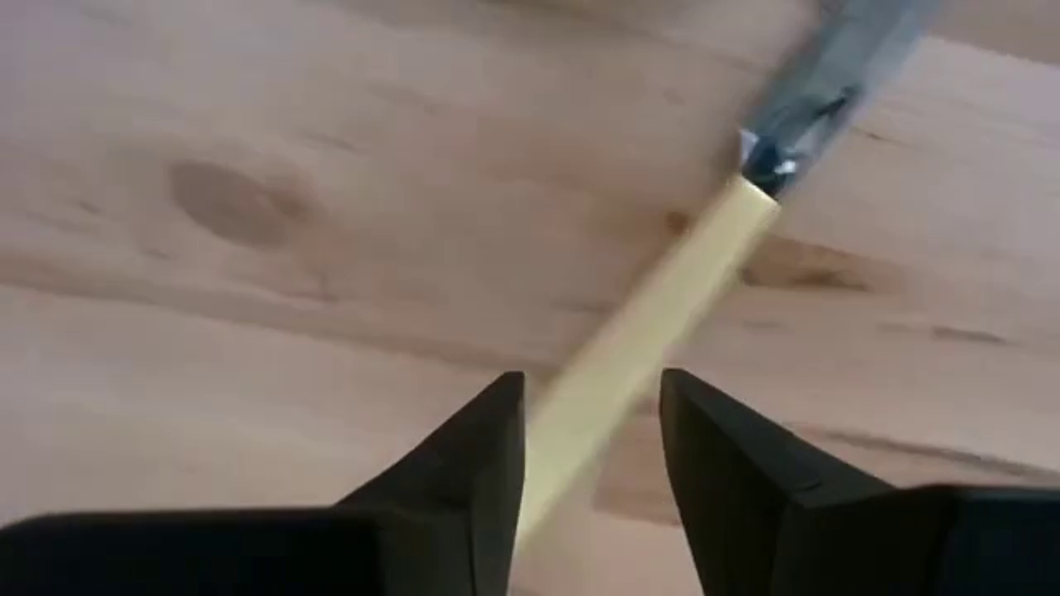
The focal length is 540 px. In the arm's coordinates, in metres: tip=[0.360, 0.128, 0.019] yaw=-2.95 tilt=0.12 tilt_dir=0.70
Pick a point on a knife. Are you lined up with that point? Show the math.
Knife: at (663, 325)
Going straight down, the gripper lands at: (593, 330)
Error right in the picture ≈ 0.018 m
Error up in the picture ≈ 0.003 m
Picture right, in the arm's axes = (cos(yaw), sin(yaw)) = (cos(-2.95), sin(-2.95)) = (-0.982, -0.190)
Picture up, in the arm's axes = (-sin(yaw), cos(yaw)) = (0.190, -0.982)
Move = error right × picture right + error up × picture up = 0.018 × (-0.982, -0.190) + 0.003 × (0.190, -0.982) = (-0.017, -0.006) m
Target = tip + move = (0.360, 0.128) + (-0.017, -0.006) = (0.343, 0.122) m
Length of the move = √((-0.017)² + (-0.006)²) = 0.018 m
Lined up (within 0.02 m)? 0.018 < 0.02, so yes
